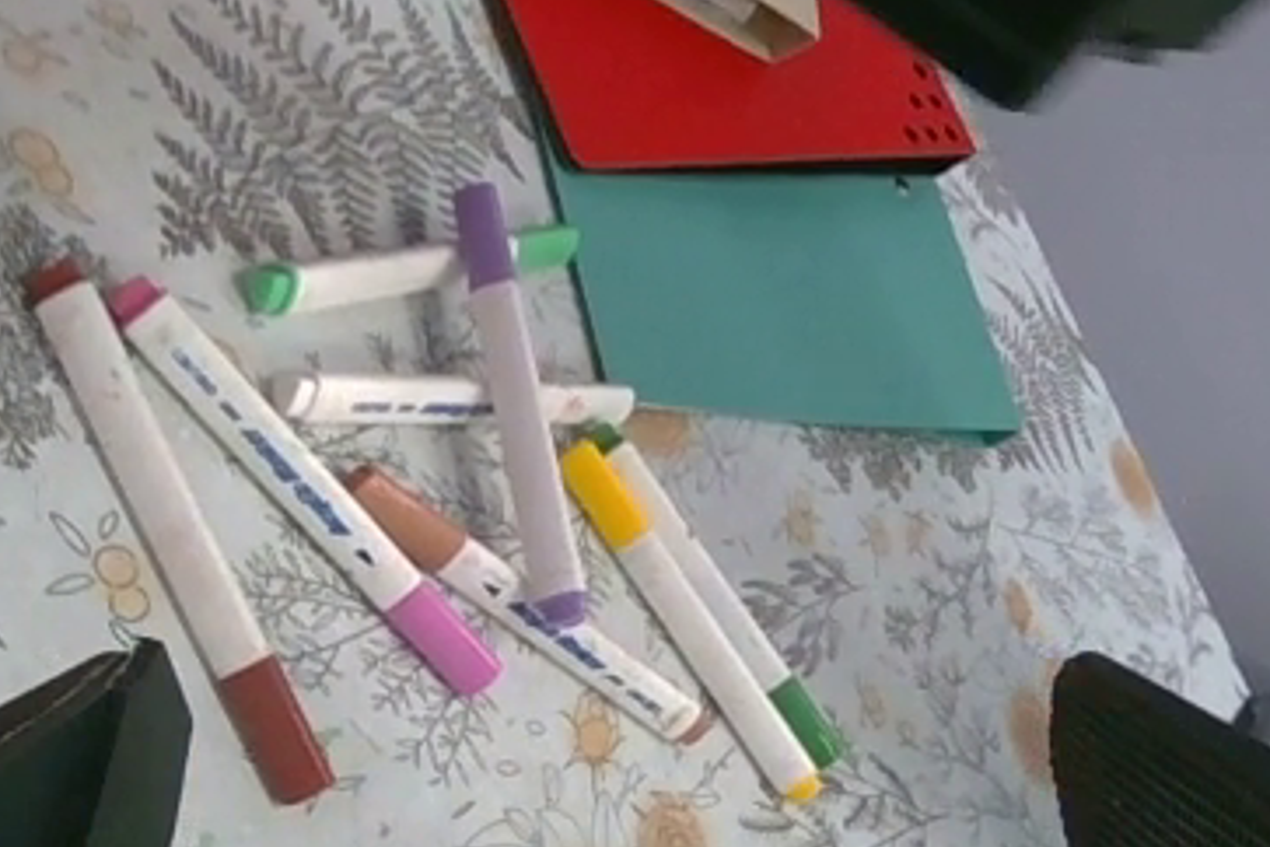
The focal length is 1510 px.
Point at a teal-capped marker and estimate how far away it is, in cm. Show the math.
Location: (778, 680)
Endpoints: (601, 425), (835, 761)
Span in pixels = sqrt((835 - 601)**2 + (761 - 425)**2) = 409 px
True span ~ 12.2 cm
Distance = focal length * true span / span in pixels = 1510 * 12.2 / 409 = 45.0 cm
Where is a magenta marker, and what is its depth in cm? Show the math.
Location: (169, 341)
Endpoints: (118, 287), (488, 689)
Span in pixels = sqrt((488 - 118)**2 + (689 - 287)**2) = 546 px
True span ~ 12.4 cm
Distance = focal length * true span / span in pixels = 1510 * 12.4 / 546 = 34.3 cm
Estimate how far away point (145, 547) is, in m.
0.31
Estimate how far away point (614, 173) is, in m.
0.48
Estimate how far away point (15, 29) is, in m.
0.34
